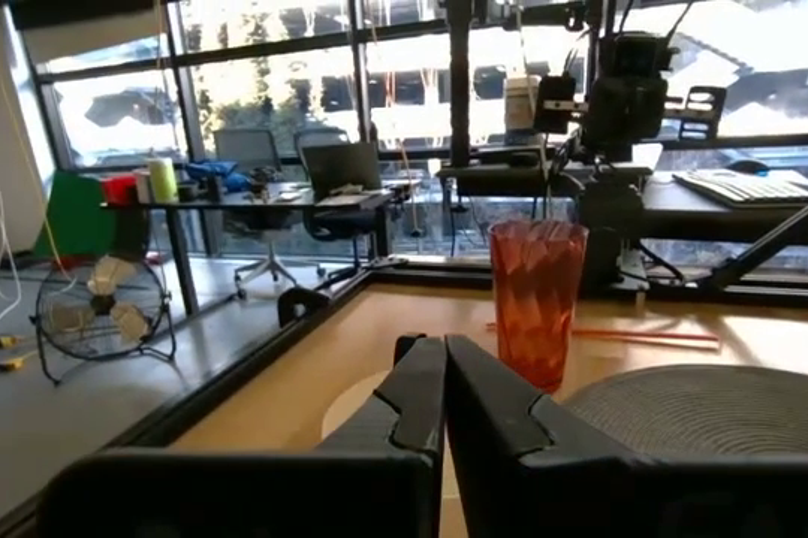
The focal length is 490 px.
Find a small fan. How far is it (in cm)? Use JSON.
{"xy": [101, 313], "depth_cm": 257.1}
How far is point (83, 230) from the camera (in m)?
3.08
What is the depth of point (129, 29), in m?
3.75
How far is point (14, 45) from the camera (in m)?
4.08
